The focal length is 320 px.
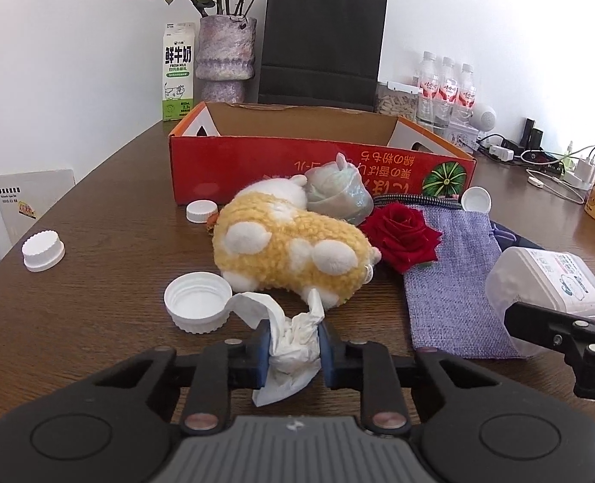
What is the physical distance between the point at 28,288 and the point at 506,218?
0.528 meters

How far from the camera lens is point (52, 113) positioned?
677mm

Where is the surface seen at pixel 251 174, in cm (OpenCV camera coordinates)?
(-4.2, -6.3, 29.3)

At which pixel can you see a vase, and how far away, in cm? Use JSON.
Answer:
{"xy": [224, 56], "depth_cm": 56.8}

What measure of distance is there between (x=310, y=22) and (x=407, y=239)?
0.575 meters

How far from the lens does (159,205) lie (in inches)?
11.90

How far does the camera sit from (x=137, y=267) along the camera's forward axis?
21.9 cm

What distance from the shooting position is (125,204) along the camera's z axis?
0.302 meters

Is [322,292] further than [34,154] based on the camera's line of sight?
No

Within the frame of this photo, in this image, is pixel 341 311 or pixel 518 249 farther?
pixel 341 311

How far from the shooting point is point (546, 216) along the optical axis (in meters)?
0.411

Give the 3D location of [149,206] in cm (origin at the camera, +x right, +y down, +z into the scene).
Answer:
(-15.0, -3.6, 30.0)

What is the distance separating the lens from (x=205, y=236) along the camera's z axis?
26.2 centimetres

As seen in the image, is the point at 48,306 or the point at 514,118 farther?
the point at 514,118

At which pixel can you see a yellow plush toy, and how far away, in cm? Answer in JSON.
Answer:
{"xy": [291, 253], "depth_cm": 18.3}

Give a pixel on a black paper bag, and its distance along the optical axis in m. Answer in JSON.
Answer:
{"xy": [323, 43], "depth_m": 0.581}

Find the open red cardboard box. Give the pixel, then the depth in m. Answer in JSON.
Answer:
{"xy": [256, 168], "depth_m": 0.290}

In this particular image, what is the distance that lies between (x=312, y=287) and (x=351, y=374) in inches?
3.62

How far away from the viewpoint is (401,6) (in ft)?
2.008

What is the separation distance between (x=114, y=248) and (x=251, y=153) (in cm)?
14.5

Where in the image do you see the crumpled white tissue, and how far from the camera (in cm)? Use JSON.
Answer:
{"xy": [295, 333], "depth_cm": 14.2}

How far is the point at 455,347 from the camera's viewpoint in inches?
6.86

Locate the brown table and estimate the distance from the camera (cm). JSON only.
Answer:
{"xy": [97, 305], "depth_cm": 18.2}
